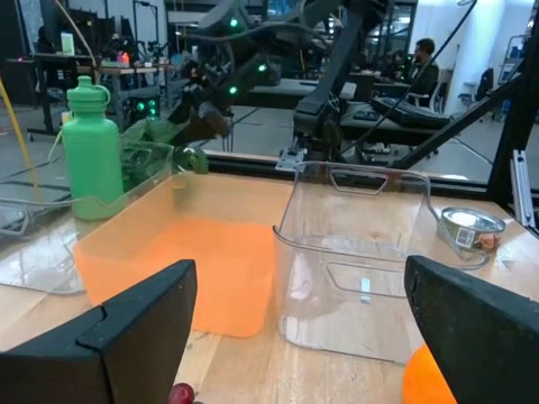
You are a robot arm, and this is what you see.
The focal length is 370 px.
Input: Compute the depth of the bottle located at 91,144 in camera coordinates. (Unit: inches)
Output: 19.1 inches.
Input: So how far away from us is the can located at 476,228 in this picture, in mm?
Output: 498 millimeters.
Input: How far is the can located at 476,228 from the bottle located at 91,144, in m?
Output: 0.537 meters.
